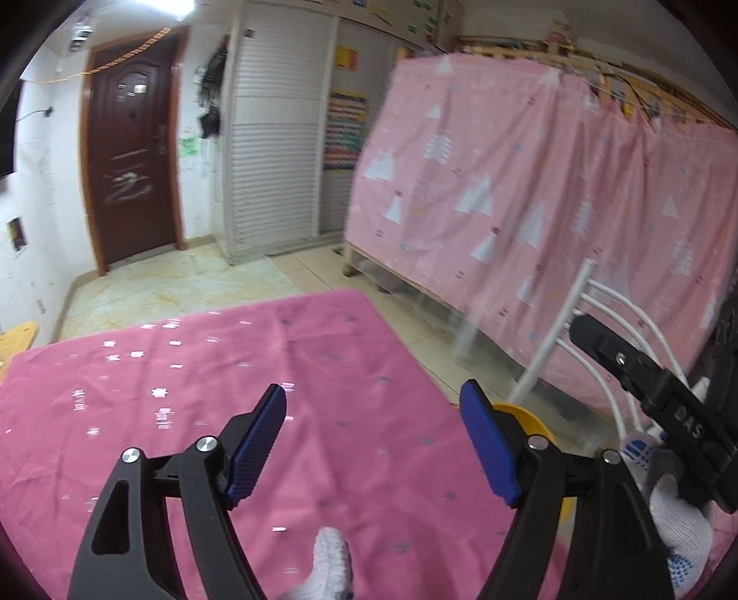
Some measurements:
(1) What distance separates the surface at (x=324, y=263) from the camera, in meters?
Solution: Looks like 2.084 meters.
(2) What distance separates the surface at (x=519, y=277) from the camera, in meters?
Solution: Looks like 1.062 meters.
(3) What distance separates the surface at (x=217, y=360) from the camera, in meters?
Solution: Looks like 0.247 meters.
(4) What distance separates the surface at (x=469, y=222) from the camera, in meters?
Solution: Looks like 1.209 meters.
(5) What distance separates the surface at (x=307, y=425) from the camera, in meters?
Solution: Looks like 0.209 meters.
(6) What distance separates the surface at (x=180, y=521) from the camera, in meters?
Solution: Looks like 0.119 meters.
